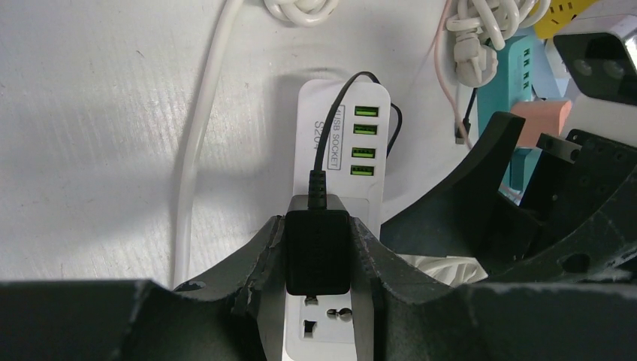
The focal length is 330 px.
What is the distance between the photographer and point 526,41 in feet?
0.982

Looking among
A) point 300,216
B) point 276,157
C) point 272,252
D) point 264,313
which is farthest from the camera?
point 276,157

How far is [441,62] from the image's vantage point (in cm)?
27.7

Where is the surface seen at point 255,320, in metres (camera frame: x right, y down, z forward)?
(-0.013, 0.027, 0.064)

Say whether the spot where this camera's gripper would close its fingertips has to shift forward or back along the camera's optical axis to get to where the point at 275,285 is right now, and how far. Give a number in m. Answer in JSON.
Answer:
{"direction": "back", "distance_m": 0.061}

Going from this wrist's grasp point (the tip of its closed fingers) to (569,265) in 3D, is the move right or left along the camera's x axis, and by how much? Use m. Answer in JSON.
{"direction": "right", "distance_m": 0.094}

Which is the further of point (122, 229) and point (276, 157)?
point (276, 157)

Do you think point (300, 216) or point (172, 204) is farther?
point (172, 204)

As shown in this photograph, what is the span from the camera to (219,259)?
0.183 metres

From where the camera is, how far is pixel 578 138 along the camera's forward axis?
6.50 inches

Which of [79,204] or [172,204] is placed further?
[172,204]

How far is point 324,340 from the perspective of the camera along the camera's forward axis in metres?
0.180

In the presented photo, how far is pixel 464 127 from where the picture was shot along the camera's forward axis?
0.317 meters

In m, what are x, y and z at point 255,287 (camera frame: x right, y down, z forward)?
(-0.015, 0.023, 0.071)

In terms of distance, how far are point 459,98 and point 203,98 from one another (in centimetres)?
24.2

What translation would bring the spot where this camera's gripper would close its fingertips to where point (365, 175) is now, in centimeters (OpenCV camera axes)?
(2.3, -2.3, 2.0)

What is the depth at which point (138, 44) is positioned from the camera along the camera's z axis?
0.452 feet

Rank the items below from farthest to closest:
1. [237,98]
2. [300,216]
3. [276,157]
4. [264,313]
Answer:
[276,157] > [237,98] > [300,216] > [264,313]

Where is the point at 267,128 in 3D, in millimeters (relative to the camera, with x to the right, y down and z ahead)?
(-32, -31, 185)

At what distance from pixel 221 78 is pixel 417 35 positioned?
165 millimetres

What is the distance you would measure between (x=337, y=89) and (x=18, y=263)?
156mm

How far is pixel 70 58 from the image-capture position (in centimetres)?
12.5

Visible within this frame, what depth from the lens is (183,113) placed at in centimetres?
15.5

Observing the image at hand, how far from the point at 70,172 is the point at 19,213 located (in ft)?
0.074

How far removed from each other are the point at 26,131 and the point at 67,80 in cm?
2.4

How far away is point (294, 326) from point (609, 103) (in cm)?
19.7

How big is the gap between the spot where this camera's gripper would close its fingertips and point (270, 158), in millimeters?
61
